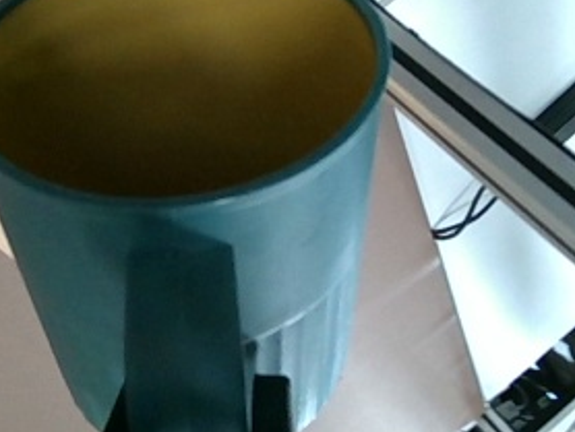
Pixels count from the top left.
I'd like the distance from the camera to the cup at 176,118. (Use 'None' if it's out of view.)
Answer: Maybe 19.0 cm.
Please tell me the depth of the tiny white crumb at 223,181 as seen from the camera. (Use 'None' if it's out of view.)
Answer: None
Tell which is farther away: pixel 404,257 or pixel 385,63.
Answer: pixel 404,257
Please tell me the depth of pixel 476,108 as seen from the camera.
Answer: 53.8 cm, roughly.
